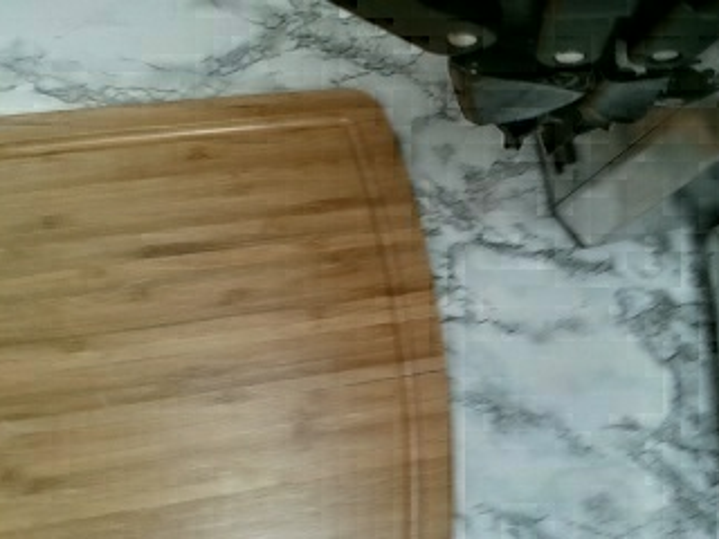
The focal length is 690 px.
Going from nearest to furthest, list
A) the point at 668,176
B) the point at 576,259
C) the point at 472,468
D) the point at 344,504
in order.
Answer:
the point at 668,176 → the point at 344,504 → the point at 472,468 → the point at 576,259

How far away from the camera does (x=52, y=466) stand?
35.5 centimetres

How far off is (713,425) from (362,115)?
273mm

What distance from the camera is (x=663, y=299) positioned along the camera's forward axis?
0.41 metres

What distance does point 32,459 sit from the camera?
35.5cm

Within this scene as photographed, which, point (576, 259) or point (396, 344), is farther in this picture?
point (576, 259)

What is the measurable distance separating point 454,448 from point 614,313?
12.5cm

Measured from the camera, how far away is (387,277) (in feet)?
1.25

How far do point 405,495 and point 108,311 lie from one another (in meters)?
0.18

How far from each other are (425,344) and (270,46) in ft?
0.66

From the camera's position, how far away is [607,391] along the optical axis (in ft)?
1.30

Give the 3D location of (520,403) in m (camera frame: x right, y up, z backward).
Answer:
(0.092, -0.077, -0.392)

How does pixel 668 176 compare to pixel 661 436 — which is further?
pixel 661 436

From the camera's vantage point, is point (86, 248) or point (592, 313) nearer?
point (86, 248)

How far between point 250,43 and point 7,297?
0.638 ft

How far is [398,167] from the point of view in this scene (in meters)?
0.39

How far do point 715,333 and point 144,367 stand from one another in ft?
1.07

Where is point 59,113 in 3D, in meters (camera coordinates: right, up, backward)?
(-0.160, 0.084, -0.385)

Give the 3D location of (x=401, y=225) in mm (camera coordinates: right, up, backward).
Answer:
(23, 25, -387)

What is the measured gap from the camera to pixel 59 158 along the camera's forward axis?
38.1 centimetres

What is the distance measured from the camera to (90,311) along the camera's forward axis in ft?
1.21

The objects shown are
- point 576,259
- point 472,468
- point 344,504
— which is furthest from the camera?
point 576,259

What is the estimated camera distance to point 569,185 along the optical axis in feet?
1.19
